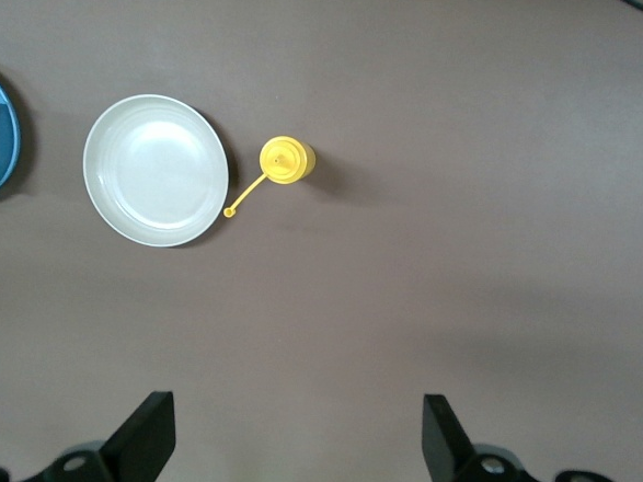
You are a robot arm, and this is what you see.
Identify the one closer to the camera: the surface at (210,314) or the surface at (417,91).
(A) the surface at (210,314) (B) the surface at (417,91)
(B) the surface at (417,91)

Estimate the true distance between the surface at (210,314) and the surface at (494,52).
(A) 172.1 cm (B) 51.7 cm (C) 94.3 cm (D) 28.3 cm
(B) 51.7 cm

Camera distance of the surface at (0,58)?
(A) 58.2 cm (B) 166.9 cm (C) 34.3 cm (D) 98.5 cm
(A) 58.2 cm

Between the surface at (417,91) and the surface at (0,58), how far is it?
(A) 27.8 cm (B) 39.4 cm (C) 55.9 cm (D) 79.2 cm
(C) 55.9 cm

